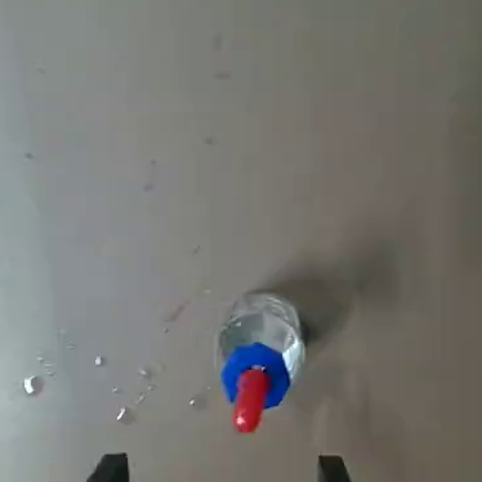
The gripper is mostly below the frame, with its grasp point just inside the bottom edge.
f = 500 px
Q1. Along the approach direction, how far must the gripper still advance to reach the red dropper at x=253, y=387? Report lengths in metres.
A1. 0.091 metres

